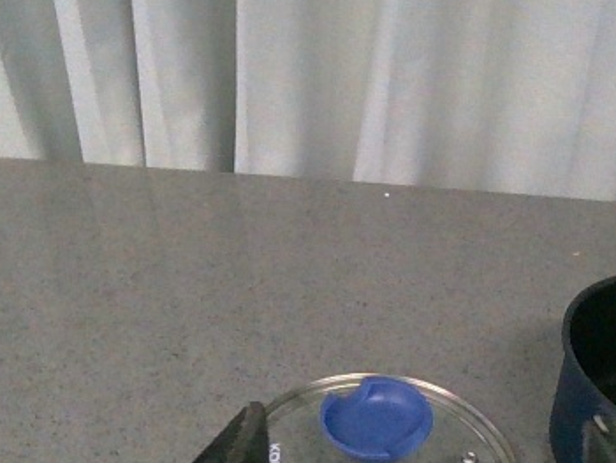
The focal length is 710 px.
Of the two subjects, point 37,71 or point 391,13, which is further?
point 37,71

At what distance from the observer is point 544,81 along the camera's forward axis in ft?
2.192

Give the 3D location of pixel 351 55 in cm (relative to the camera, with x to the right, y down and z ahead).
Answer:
(4.4, -17.3, 70.5)

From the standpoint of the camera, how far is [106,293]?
0.581m

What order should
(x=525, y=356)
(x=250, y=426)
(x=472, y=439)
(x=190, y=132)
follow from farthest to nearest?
(x=190, y=132), (x=525, y=356), (x=472, y=439), (x=250, y=426)

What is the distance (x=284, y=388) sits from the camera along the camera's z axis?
1.535ft

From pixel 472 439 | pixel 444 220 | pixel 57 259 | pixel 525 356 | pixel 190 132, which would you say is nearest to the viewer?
pixel 472 439

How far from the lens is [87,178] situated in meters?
0.787

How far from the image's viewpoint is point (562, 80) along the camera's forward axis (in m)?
0.662

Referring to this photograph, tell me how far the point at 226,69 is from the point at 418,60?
0.656 ft

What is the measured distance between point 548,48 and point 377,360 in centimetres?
35.3

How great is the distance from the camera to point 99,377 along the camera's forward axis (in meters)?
0.484

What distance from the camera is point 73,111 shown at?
800mm

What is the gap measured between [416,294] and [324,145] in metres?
0.255

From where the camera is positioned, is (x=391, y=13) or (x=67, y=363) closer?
(x=67, y=363)

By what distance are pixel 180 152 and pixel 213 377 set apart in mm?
353

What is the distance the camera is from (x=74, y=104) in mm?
770

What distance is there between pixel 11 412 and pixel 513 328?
1.161ft

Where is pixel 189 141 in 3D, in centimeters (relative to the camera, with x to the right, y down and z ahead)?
(-12.5, -9.4, 76.7)

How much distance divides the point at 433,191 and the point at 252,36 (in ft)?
0.791

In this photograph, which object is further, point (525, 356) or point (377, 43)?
point (377, 43)

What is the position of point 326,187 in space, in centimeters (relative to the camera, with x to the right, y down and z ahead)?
(2.1, -4.6, 75.5)

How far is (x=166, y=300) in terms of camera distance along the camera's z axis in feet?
1.861
